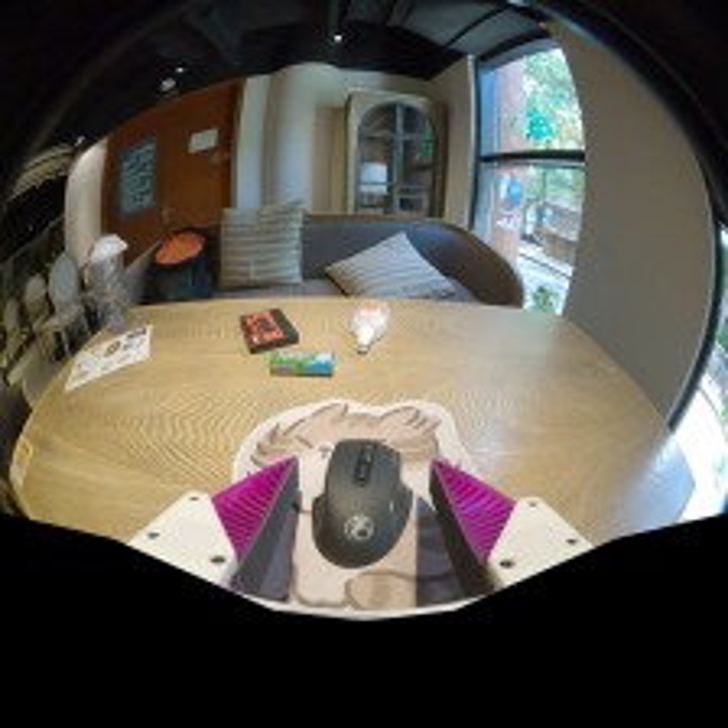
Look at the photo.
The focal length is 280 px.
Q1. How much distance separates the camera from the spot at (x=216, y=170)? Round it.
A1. Roughly 2.1 metres.

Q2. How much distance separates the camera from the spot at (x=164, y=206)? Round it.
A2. Roughly 2.1 metres.

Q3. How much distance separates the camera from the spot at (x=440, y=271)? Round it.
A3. Roughly 1.4 metres.

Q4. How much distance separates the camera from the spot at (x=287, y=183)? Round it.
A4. Roughly 2.2 metres.

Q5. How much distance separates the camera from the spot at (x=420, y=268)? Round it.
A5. Roughly 1.2 metres.

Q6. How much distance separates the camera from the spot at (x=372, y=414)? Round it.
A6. Roughly 0.3 metres.

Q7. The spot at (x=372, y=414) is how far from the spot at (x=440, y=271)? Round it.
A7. Roughly 1.3 metres.

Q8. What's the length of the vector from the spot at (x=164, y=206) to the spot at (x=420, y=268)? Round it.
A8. Roughly 2.9 metres.

